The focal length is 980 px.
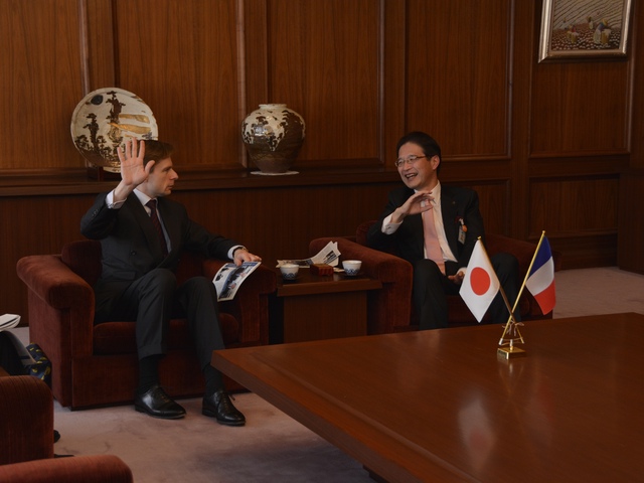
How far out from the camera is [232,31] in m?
6.54

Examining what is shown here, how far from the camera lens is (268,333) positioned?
180 inches

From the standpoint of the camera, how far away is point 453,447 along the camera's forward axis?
245 cm

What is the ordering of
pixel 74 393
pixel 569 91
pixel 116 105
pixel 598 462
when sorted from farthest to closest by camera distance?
pixel 569 91 > pixel 116 105 > pixel 74 393 > pixel 598 462

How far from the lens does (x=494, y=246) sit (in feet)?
17.1

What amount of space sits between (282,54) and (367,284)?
2.56 m

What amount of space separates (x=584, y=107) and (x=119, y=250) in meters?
4.62

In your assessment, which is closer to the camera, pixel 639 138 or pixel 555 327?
pixel 555 327

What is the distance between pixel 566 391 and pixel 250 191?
358 centimetres

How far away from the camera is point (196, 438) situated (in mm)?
3881

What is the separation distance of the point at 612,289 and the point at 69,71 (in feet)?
13.1

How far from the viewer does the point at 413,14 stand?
709 centimetres

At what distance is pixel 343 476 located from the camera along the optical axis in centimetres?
350

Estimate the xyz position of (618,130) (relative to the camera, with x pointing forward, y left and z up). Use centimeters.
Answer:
(793, -239, 90)

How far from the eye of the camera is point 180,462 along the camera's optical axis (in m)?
3.61

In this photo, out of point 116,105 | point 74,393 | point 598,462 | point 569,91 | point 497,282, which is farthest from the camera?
point 569,91

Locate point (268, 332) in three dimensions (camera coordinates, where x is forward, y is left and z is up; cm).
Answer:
(458, 25, -42)

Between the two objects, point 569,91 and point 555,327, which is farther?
point 569,91

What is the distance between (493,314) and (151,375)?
163 cm

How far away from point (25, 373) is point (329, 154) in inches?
140

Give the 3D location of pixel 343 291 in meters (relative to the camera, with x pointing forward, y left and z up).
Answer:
(4.68, -0.10, -0.24)

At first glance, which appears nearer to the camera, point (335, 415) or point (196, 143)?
point (335, 415)

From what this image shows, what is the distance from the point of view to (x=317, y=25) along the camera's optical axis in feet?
22.3
